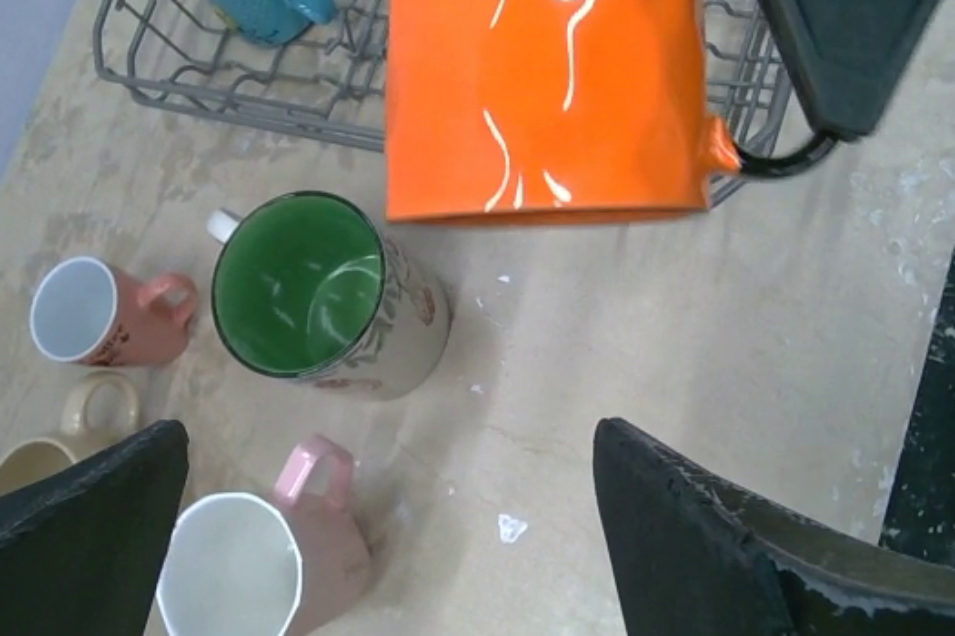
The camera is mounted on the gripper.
[request] teleop check: sideways distance from claw to the cream mug at (48, 455) (m)?
[reply] 0.229 m to the left.
[request] Give the depth of the pink mug at (97, 315) relative to the camera. Give it in m.
[reply] 0.464 m.
[request] Say whether the arm needs to shift left or right to align with the orange mug at (546, 69).
[reply] Right.
[request] How far across, left or right, is the pink mug at (97, 315) from the jaws (m)?
[reply] 0.208 m to the left.
